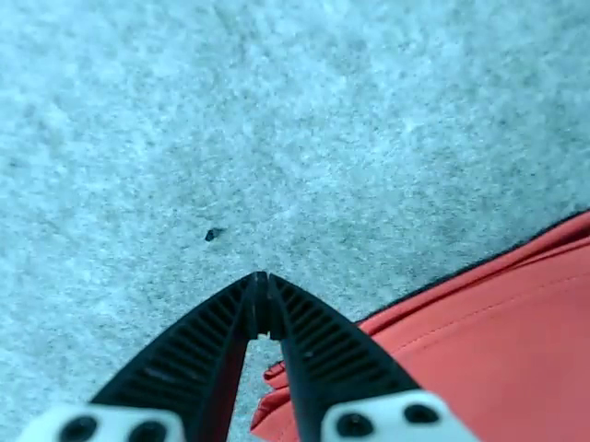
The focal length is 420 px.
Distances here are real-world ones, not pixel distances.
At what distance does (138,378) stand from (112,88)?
7.7 centimetres

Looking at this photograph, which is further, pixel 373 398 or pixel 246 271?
pixel 246 271

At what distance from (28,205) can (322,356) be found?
10.8 cm

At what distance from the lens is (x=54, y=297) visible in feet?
0.520

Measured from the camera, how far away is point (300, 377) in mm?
88

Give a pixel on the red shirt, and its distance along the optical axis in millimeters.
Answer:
(489,342), 158 millimeters

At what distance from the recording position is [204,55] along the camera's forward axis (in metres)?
0.111

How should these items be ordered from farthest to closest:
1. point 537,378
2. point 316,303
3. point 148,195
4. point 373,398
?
point 537,378
point 148,195
point 316,303
point 373,398

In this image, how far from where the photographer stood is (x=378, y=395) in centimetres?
8.1

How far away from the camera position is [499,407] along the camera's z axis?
0.583 feet

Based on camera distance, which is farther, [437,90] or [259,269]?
[259,269]

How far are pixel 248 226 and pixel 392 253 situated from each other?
1.96 inches

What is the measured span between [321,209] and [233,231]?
30 mm

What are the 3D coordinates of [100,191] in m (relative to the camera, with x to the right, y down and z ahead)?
(-0.059, -0.008, 0.134)

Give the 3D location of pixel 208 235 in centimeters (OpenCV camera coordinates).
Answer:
(-2.5, 0.6, 13.8)

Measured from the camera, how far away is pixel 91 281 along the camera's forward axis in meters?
0.154

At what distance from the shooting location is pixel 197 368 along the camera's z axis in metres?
0.090

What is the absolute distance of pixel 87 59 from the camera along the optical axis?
4.44 inches
